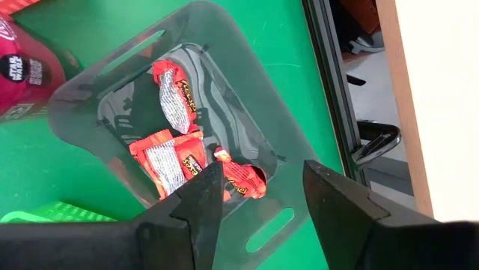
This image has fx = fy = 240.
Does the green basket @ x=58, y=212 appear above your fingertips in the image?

No

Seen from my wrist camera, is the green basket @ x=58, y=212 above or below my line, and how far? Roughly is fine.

Down 7 cm

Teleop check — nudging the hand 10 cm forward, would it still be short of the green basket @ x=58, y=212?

No

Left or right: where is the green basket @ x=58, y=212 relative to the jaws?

Left

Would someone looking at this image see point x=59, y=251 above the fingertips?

No

